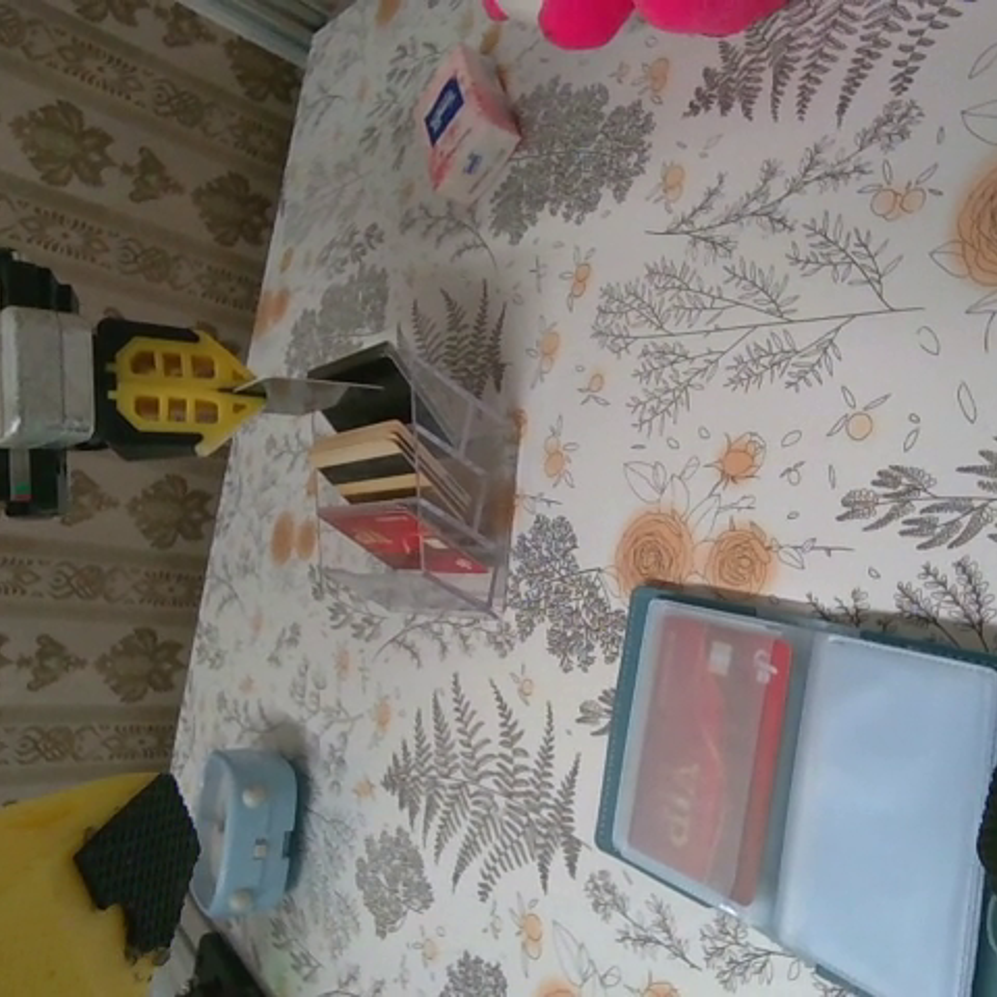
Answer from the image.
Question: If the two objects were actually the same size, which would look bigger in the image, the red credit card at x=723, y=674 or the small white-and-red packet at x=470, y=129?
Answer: The red credit card

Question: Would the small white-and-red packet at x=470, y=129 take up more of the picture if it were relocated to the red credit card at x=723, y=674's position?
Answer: Yes

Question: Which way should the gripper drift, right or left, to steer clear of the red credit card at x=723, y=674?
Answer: Left

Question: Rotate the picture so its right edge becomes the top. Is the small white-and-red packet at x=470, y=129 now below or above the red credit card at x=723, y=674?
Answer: Below

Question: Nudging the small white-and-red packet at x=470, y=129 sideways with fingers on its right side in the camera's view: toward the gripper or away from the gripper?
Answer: Away from the gripper

